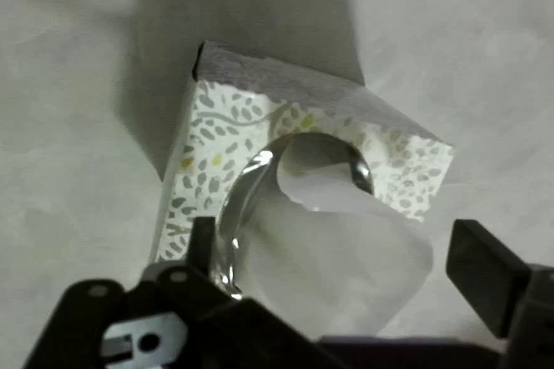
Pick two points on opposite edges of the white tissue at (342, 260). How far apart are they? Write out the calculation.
Real size ≈ 7.2 cm
Edges: (258, 202), (404, 303)
Size in pixels = √((404 − 258)² + (303 − 202)²) = 178 px
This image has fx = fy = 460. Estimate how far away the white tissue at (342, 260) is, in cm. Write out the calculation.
Distance from the camera = focal length × real size / size in pixels = 460 × 7.2 / 178 = 18.6 cm
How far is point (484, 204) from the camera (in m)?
0.356
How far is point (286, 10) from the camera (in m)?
0.294
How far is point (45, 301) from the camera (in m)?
0.376
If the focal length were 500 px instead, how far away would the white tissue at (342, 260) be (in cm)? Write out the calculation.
Distance from the camera = focal length × real size / size in pixels = 500 × 7.2 / 178 = 20.2 cm
